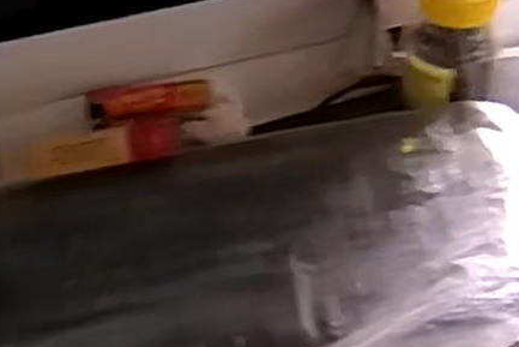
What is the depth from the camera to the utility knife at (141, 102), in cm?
55.4
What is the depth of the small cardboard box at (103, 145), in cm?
52.3
